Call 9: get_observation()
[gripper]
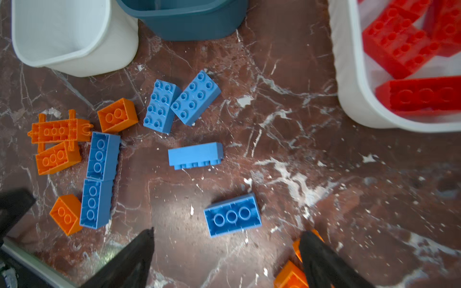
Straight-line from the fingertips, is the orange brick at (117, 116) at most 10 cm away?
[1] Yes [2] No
2
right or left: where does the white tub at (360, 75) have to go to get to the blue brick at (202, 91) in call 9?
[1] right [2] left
2
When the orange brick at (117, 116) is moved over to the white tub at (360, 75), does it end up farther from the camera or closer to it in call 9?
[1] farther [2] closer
2
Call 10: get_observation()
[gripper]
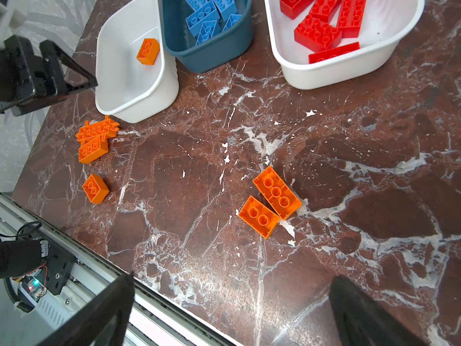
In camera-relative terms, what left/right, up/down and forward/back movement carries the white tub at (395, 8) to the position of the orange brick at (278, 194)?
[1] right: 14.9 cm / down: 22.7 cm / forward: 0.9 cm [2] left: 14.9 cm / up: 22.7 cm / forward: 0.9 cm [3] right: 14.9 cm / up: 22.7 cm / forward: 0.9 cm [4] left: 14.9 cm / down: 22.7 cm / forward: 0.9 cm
4
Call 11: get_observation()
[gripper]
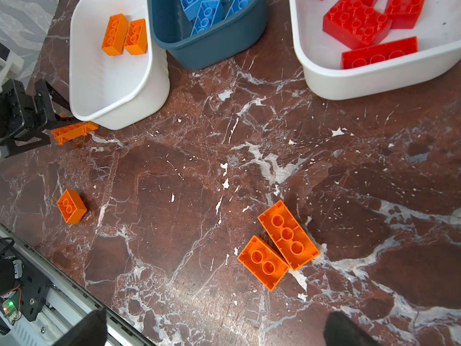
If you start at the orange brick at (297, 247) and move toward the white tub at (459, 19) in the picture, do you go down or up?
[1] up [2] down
1
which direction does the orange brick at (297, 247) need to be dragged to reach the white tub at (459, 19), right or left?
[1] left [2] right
2
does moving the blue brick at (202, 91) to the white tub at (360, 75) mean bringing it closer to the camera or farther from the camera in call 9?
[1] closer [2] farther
1
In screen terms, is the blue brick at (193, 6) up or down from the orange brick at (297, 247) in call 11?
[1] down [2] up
2
